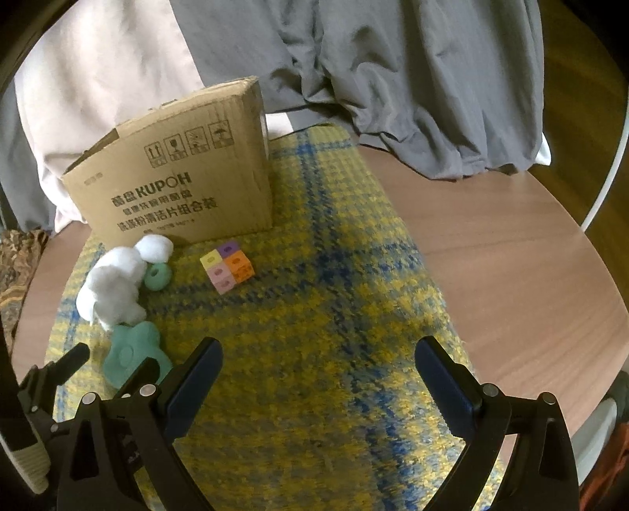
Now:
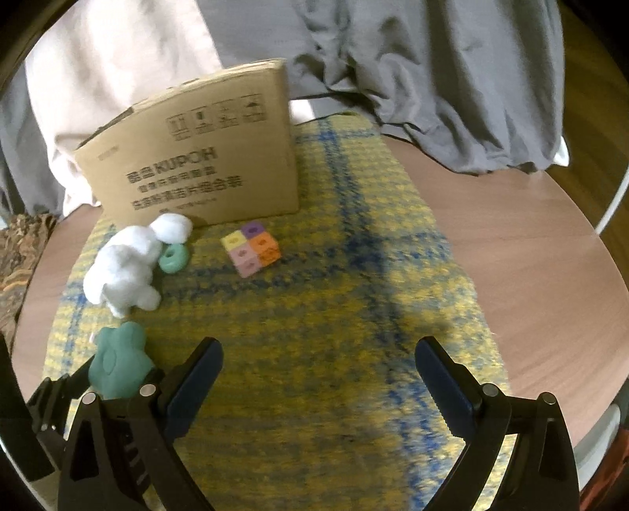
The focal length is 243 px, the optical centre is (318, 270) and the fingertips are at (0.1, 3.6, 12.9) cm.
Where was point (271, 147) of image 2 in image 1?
[241, 170]
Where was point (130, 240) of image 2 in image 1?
[118, 261]
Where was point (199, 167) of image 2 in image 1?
[177, 191]
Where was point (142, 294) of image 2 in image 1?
[130, 311]
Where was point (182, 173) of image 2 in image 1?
[161, 196]
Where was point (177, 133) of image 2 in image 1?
[155, 160]
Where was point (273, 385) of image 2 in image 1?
[248, 394]
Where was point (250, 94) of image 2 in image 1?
[218, 121]
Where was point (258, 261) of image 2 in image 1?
[233, 279]
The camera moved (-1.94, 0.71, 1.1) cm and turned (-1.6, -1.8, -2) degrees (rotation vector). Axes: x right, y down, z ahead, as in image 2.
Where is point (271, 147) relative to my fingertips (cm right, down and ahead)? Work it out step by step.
Match in image 1: (241, 170)
Lens distortion: too large to triangulate
Depth by eye ≈ 18.0 cm
Right of the camera ≈ -3.9 cm
Down from the camera ≈ -10.2 cm
From the fingertips = (right, down, depth) − fingertips = (-3.9, -10.2, 18.0) − (0.1, 3.6, 12.9) = (-4.0, -13.8, 5.1) cm
Between the fingers? no
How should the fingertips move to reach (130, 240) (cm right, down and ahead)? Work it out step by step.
Match in image 1: (118, 261)
Lens distortion: too large to triangulate
Depth by eye ≈ 17.5 cm
Right of the camera ≈ -17.4 cm
Down from the camera ≈ -2.8 cm
From the fingertips = (right, down, depth) − fingertips = (-17.4, -2.8, 17.5) − (0.1, 3.6, 12.9) = (-17.5, -6.4, 4.6) cm
Between the fingers? no
